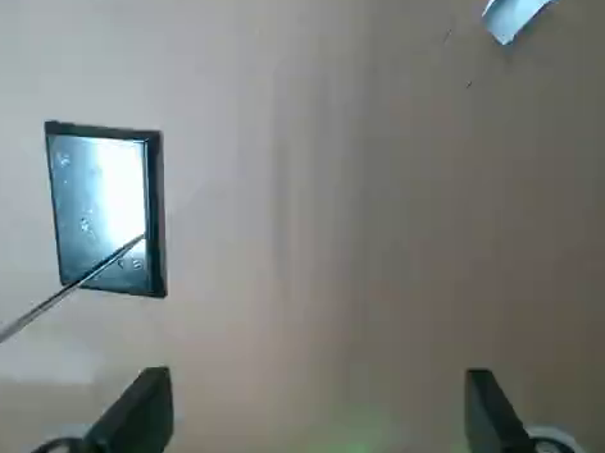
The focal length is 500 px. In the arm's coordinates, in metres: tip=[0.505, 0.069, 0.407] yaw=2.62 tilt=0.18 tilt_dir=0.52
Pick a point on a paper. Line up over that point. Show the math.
Paper: at (515, 3)
Where the gripper would land: (378, 150)
Gap right in the image ≈ 0.135 m
Gap up in the image ≈ 0.148 m
Image right, in the arm's axes = (cos(yaw), sin(yaw)) = (cos(2.62), sin(2.62)) = (-0.867, 0.498)
Image up, in the arm's axes = (-sin(yaw), cos(yaw)) = (-0.498, -0.867)
Move = gap right × image right + gap up × image up = 0.135 × (-0.867, 0.498) + 0.148 × (-0.498, -0.867) = (-0.191, -0.061) m
New position = tip + move = (0.505, 0.069) + (-0.191, -0.061) = (0.314, 0.008) m
Length of the move = √((-0.191)² + (-0.061)²) = 0.201 m
Already lined up (within 0.02 m)? 0.201 ≥ 0.02, so no
